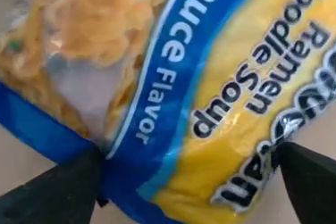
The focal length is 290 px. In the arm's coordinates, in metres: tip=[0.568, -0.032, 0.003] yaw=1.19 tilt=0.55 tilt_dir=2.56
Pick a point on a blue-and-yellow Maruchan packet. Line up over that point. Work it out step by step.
Blue-and-yellow Maruchan packet: pixel (233, 104)
Spot straight below the gripper: (189, 163)
Gap right in the picture ≈ 0.008 m
Gap up in the picture ≈ 0.017 m
Picture right, in the arm's axes = (cos(yaw), sin(yaw)) = (cos(1.19), sin(1.19)) = (0.372, 0.928)
Picture up, in the arm's axes = (-sin(yaw), cos(yaw)) = (-0.928, 0.372)
Move = gap right · picture right + gap up · picture up = 0.008 · (0.372, 0.928) + 0.017 · (-0.928, 0.372) = (-0.013, 0.014) m
New position = tip + move = (0.568, -0.032) + (-0.013, 0.014) = (0.555, -0.018) m
Distance to move = √((-0.013)² + 0.014²) = 0.019 m
Lined up already (within 0.02 m)? 0.019 < 0.02, so yes
